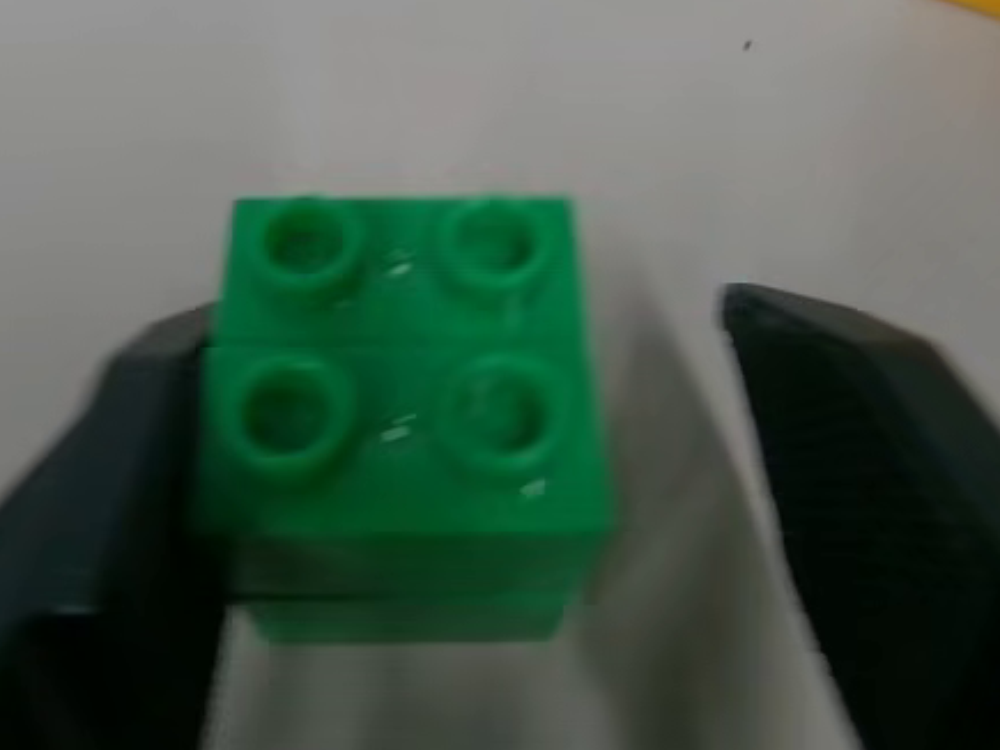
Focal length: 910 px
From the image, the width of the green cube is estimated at 1.3 in.
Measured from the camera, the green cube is 2.9 in away.
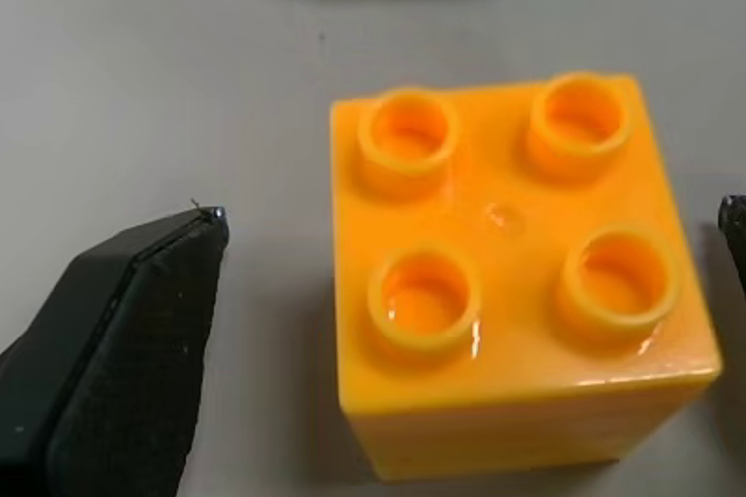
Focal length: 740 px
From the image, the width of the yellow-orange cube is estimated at 1.4 in.
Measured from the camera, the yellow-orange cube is 2.9 in away.
